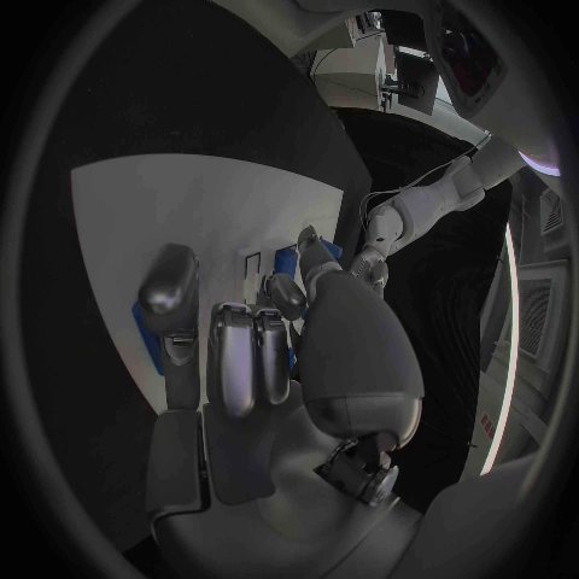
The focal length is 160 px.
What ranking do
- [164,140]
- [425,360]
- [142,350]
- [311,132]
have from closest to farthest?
[164,140] → [142,350] → [311,132] → [425,360]

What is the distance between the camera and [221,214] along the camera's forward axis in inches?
4.76

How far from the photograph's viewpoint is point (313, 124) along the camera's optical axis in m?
0.173

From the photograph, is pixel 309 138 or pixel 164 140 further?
pixel 309 138

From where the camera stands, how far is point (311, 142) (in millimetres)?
185

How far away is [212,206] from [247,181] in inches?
1.51

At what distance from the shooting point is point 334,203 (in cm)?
31.1

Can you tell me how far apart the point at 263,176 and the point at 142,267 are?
0.394ft

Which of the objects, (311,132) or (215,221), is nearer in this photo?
(215,221)

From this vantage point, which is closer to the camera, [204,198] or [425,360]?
[204,198]

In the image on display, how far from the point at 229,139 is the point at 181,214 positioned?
0.059 m

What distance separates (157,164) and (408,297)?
1.044 m

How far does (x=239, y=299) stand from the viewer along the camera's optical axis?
0.550 feet

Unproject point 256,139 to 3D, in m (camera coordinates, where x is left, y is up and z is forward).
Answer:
(0.026, 0.105, 0.119)

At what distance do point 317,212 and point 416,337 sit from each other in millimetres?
925

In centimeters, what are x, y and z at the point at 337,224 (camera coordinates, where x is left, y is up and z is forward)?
(-12.4, 12.2, 36.7)

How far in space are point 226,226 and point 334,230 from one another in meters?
0.290

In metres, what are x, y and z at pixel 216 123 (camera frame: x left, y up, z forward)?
(0.049, 0.094, 0.087)

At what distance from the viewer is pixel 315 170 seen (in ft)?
0.706

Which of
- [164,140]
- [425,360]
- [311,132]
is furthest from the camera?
[425,360]

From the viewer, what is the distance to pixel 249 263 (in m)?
0.162

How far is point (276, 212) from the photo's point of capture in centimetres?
17.6

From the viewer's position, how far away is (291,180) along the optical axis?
0.177 meters
